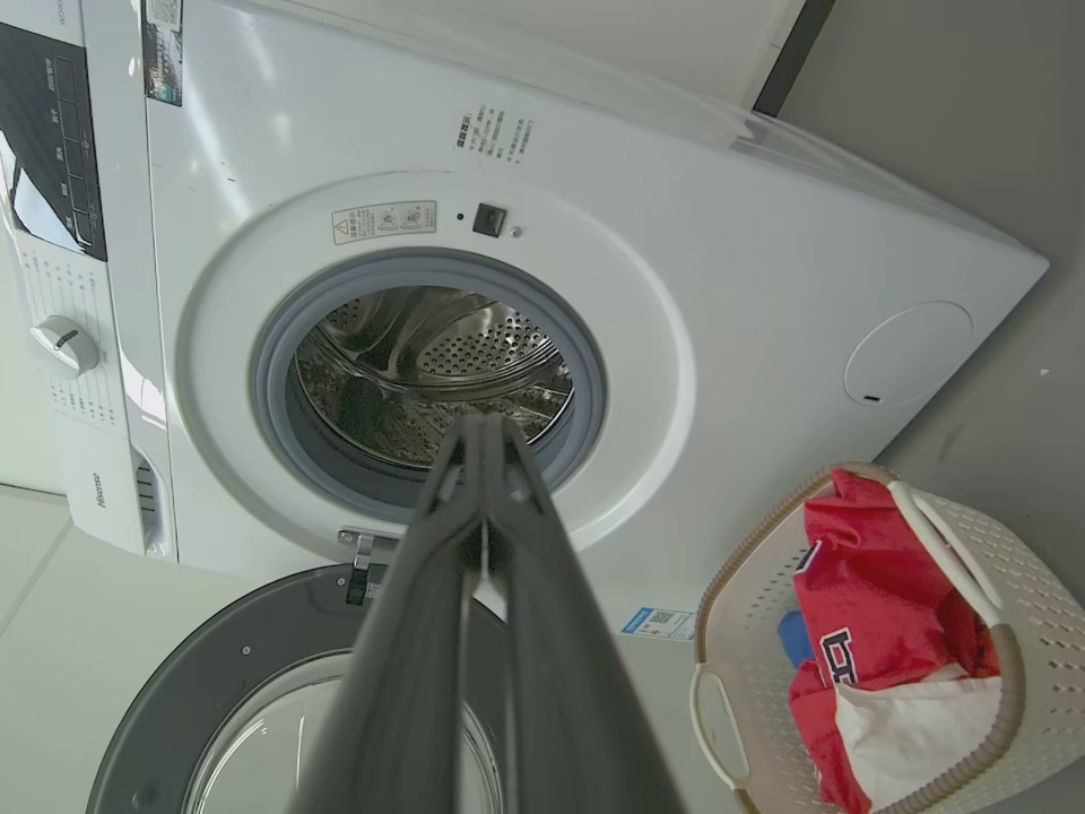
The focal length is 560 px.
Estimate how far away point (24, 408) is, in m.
1.37
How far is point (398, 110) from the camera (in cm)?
36.0
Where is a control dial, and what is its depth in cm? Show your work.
Pixel: (71, 354)
Opposite edges: (47, 319), (81, 372)
Size in pixels = √((81 - 47)² + (372 - 319)²) = 63 px
Real size ≈ 5.1 cm
Distance = focal length × real size / size in pixels = 560 × 5.1 / 63 = 45.3 cm
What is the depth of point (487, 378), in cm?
99.5
